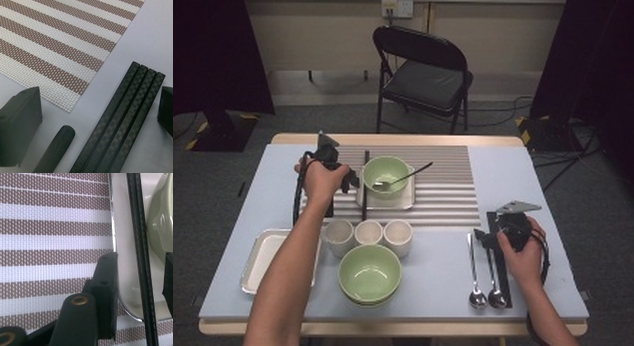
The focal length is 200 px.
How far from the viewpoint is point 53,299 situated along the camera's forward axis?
154 millimetres

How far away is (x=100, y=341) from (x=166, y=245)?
9.3 centimetres

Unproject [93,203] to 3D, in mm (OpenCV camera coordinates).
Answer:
(6, -47, 168)

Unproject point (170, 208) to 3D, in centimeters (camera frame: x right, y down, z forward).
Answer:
(4.8, -2.9, 10.5)

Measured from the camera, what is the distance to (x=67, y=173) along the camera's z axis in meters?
0.165

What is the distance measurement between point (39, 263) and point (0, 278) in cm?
2.7

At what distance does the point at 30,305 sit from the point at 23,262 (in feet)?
0.102

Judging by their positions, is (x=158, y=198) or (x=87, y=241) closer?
(x=158, y=198)

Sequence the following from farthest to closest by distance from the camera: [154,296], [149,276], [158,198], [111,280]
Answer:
[154,296]
[149,276]
[158,198]
[111,280]

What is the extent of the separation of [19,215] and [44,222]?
1.7 cm

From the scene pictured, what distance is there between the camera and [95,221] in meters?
0.167

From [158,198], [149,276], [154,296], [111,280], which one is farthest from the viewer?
[154,296]

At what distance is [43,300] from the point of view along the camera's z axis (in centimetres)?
15.3

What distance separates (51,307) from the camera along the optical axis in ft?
0.503

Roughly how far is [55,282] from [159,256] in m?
0.080

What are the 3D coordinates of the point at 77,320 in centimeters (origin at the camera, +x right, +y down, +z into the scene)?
(-0.3, 1.9, 6.5)

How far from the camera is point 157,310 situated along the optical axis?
0.545 ft

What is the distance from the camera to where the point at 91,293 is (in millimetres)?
79

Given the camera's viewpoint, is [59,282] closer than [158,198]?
No

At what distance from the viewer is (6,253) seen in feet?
0.494

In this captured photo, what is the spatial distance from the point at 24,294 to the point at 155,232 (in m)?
0.102

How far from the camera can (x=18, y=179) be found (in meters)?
0.157
